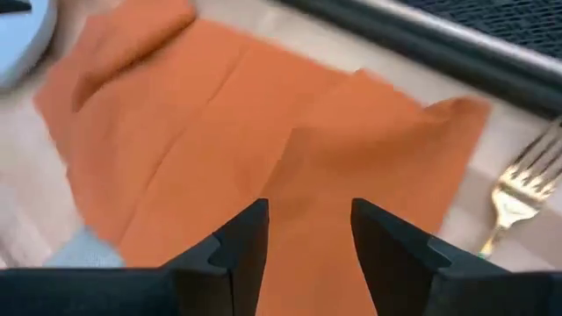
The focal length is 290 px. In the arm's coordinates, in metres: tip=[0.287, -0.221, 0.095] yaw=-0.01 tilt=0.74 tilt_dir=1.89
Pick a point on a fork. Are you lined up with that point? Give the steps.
Fork: pixel (518, 195)
Where the gripper would land, going straight down: (338, 231)
Gap right in the image ~ 0.112 m
Gap up in the image ~ 0.019 m
Image right, in the arm's axes = (cos(yaw), sin(yaw)) = (cos(-0.01), sin(-0.01)) = (1.000, -0.010)
Image up, in the arm's axes = (-sin(yaw), cos(yaw)) = (0.010, 1.000)
Move = gap right * image right + gap up * image up = 0.112 * (1.000, -0.010) + 0.019 * (0.010, 1.000) = (0.112, 0.018) m
Goal = tip + move = (0.287, -0.221) + (0.112, 0.018) = (0.399, -0.203) m
Length of the move = sqrt(0.112**2 + 0.018**2) = 0.113 m
Lined up (within 0.02 m)? 0.113 >= 0.02, so no
